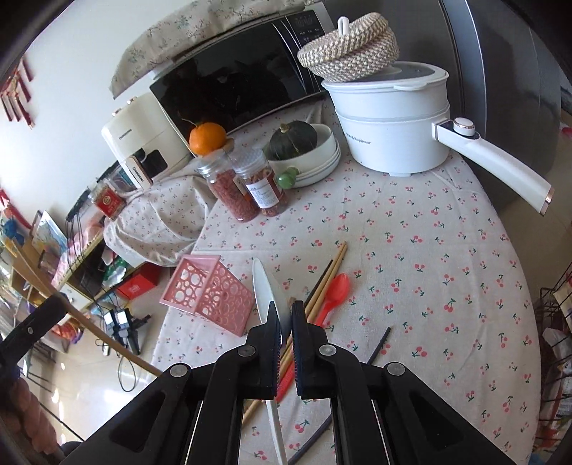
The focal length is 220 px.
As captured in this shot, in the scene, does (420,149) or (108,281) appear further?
(108,281)

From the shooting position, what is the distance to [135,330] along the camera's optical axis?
2.625 ft

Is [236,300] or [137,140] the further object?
[137,140]

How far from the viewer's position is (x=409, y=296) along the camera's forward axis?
0.233 meters

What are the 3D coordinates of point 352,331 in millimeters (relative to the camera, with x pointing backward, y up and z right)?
(-238, -93, 75)

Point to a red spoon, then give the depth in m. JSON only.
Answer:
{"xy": [336, 292], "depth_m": 0.272}

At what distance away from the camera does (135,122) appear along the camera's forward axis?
1.437 ft

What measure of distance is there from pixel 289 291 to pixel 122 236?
68.0cm

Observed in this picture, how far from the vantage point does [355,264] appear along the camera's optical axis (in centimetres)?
29.2

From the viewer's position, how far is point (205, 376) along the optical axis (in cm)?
6.6

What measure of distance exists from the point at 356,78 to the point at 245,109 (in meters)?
0.320

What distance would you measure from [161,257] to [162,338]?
442 mm

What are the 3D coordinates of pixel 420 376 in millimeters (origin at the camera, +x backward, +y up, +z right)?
(-173, -131, 139)

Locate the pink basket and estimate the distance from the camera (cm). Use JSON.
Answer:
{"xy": [211, 290], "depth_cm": 24.4}

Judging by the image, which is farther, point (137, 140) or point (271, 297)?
point (137, 140)

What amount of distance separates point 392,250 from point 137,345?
1065 mm

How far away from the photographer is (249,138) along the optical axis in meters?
0.545

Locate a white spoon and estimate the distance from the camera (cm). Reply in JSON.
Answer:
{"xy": [266, 286], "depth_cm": 12.0}

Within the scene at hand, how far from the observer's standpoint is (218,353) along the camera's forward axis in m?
0.286

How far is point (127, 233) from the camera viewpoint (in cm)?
62.3
